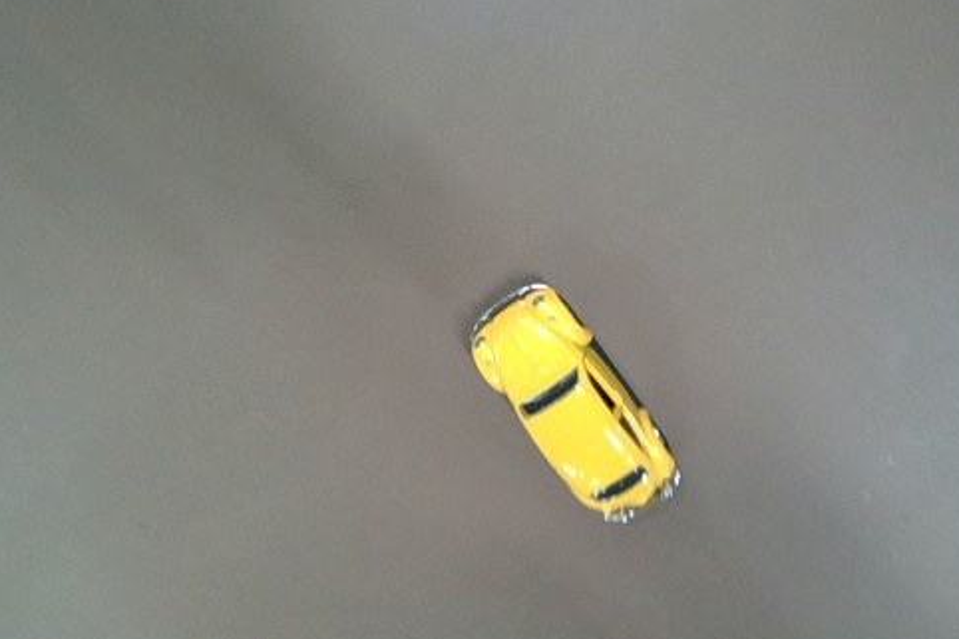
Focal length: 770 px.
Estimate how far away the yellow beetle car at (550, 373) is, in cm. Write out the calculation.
Physical size: about 10.9 cm
Endpoints: (497, 303), (650, 503)
Size in pixels = sqrt((650 - 497)^2 + (503 - 303)^2) = 252 px
Distance from the camera = focal length * physical size / size in pixels = 770 * 10.9 / 252 = 33.3 cm
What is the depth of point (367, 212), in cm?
33.2
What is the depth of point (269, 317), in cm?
35.1
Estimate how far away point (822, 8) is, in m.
0.290
